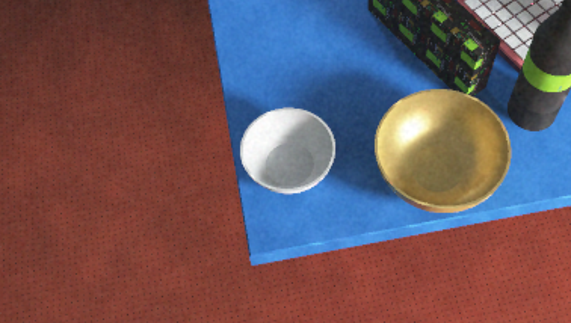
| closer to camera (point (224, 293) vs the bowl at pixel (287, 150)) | the bowl at pixel (287, 150) |
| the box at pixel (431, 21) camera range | 0.867 meters |
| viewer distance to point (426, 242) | 1.569 meters |
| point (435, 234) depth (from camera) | 1.576 meters |
